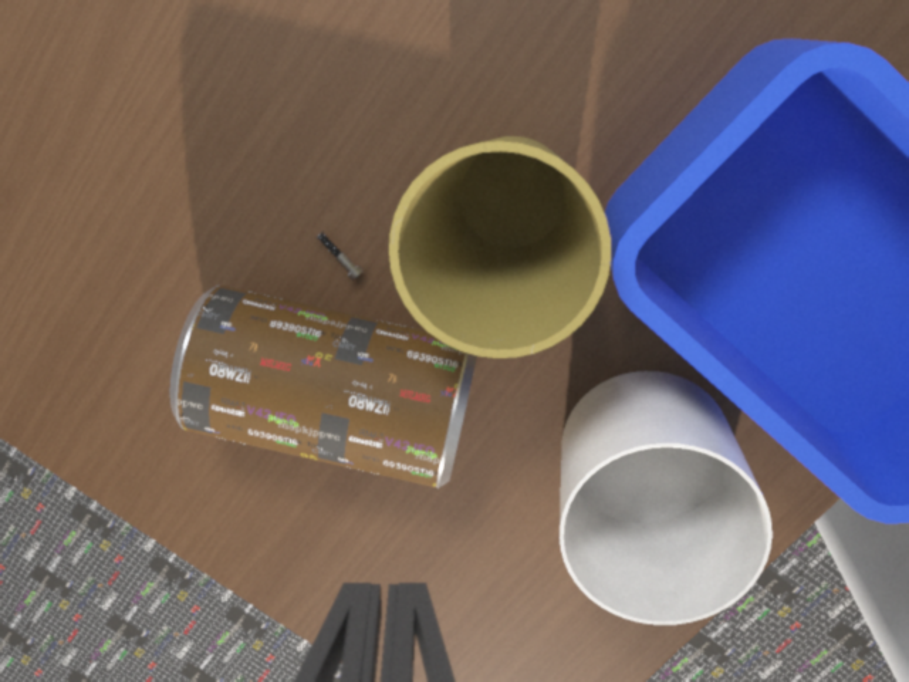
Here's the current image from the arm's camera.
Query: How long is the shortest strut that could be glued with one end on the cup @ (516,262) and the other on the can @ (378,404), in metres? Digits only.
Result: 0.03
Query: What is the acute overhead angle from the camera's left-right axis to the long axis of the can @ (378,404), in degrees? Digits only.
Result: 11
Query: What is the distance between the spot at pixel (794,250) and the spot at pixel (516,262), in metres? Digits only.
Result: 0.12
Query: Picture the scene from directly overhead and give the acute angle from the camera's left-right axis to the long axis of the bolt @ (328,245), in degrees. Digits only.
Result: 47
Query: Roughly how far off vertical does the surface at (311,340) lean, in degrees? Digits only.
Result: 35
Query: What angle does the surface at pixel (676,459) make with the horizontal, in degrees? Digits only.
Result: 0
